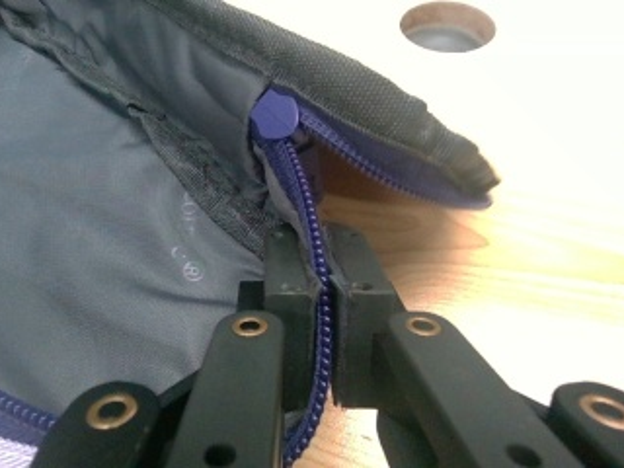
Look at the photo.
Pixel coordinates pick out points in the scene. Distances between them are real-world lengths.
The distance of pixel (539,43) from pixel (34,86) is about 9.6 inches.
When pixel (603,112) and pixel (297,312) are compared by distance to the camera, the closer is pixel (297,312).
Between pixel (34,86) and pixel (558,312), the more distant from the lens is pixel (34,86).
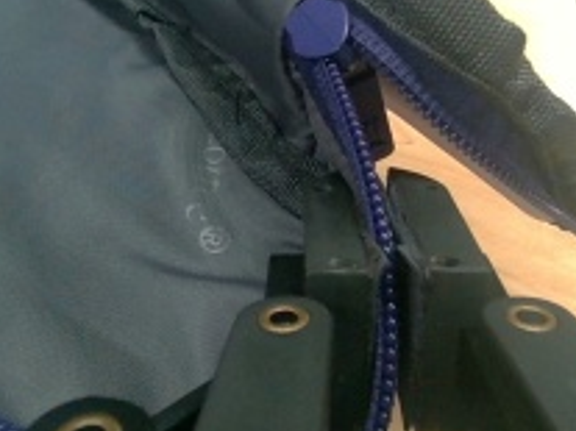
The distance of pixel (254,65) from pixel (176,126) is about 1.2 inches.
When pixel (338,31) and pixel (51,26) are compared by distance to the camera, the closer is pixel (338,31).
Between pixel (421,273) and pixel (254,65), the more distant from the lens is pixel (254,65).
